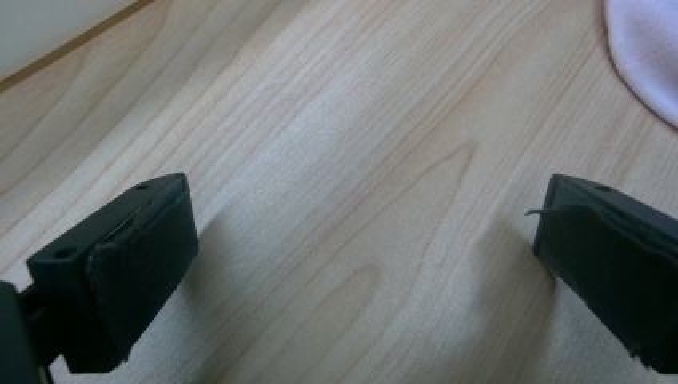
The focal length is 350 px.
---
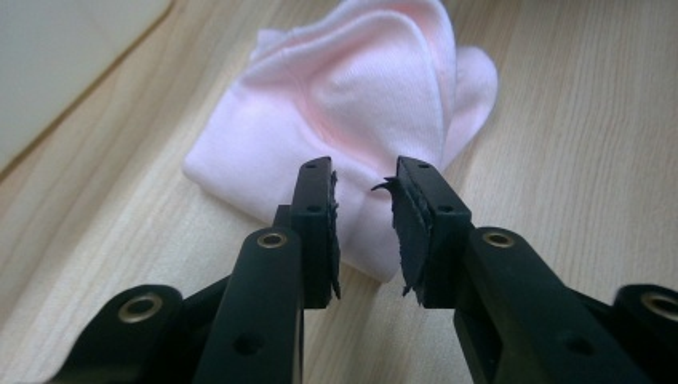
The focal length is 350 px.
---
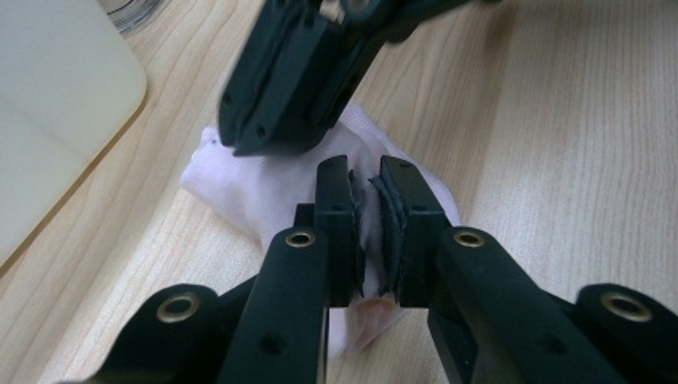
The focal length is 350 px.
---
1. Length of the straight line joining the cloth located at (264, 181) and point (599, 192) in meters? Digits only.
0.116
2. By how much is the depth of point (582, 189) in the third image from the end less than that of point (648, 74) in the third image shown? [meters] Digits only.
0.068
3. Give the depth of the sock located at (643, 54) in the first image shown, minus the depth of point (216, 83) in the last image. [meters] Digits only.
-0.049
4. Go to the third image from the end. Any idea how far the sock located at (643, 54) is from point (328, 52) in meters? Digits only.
0.110
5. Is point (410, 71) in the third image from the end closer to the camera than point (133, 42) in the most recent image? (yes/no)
Yes
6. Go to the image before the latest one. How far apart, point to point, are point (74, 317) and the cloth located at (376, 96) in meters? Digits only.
0.123
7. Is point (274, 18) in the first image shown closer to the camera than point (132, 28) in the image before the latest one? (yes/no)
Yes
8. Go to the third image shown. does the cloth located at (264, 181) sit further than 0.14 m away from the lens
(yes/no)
No
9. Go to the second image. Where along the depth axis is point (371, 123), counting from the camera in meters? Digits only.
0.109
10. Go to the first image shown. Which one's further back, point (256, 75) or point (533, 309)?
point (256, 75)
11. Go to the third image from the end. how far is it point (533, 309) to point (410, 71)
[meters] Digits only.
0.082
